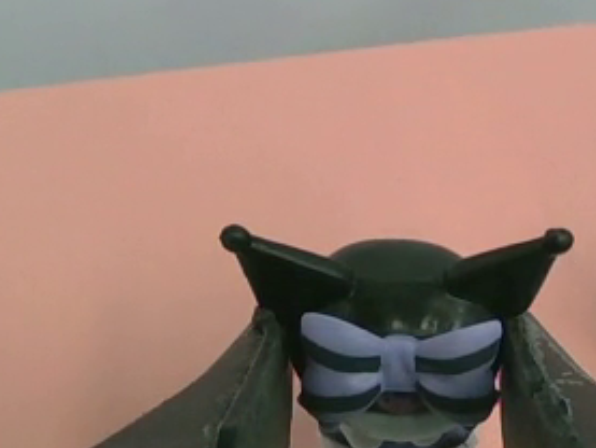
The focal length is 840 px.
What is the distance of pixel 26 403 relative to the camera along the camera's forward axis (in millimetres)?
218

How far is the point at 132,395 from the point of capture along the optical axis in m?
0.220

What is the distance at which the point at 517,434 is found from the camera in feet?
0.381

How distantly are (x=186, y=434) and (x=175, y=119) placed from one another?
0.203 meters

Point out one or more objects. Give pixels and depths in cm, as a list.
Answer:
- top board (37, 248): 25.0 cm
- black-eared figurine (396, 356): 12.3 cm

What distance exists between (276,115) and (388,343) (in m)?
0.174

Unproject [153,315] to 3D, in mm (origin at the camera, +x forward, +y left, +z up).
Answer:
(236, 38, -25)

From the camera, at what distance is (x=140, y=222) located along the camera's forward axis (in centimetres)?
25.7

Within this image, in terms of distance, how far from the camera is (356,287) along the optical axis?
129 millimetres

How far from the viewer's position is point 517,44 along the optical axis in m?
0.314

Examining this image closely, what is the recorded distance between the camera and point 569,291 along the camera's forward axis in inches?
9.40

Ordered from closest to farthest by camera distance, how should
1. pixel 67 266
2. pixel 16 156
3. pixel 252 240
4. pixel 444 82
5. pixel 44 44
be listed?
pixel 252 240 < pixel 67 266 < pixel 16 156 < pixel 444 82 < pixel 44 44

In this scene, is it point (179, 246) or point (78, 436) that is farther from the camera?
point (179, 246)

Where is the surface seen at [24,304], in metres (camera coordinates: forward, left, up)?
(0.238, 0.073, -0.022)

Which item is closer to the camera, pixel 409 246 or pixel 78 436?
pixel 409 246

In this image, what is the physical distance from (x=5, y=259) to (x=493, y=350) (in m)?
0.166

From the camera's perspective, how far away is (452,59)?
30.8 cm
